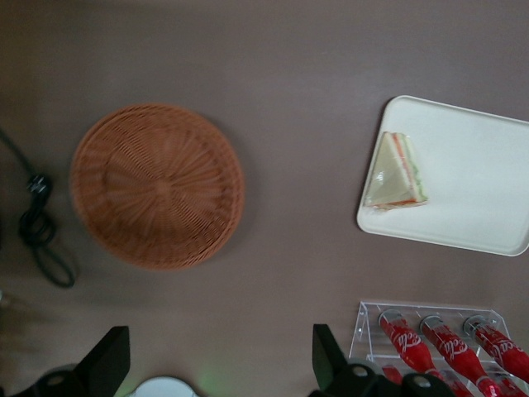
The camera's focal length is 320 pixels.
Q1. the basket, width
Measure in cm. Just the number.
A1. 29.4

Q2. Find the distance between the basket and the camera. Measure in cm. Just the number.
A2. 58.2

